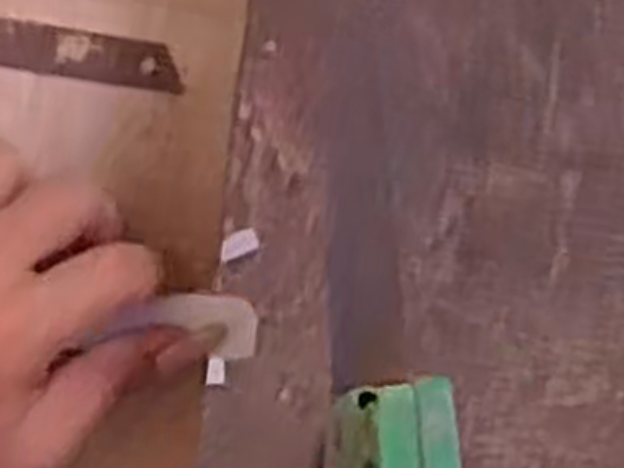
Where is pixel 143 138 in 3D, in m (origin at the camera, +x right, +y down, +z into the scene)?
(-0.061, -0.035, 0.467)

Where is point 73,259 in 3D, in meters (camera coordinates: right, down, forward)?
(-0.078, 0.008, 0.427)

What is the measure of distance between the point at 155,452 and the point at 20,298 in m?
0.093

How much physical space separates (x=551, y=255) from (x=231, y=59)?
789mm

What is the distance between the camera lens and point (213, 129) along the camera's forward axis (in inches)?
18.61

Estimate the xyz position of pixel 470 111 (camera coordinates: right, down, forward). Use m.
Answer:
(0.148, -0.115, 1.202)

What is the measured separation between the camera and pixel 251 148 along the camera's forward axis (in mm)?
1180

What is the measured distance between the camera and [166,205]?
18.48 inches

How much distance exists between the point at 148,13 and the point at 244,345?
126 millimetres

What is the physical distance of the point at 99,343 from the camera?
1.436 feet

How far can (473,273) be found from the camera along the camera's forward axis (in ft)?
3.973

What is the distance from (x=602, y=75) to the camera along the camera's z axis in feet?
3.947

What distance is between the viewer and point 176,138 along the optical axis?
46.9cm

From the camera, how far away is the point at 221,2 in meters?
0.469

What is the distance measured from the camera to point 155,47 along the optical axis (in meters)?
0.469
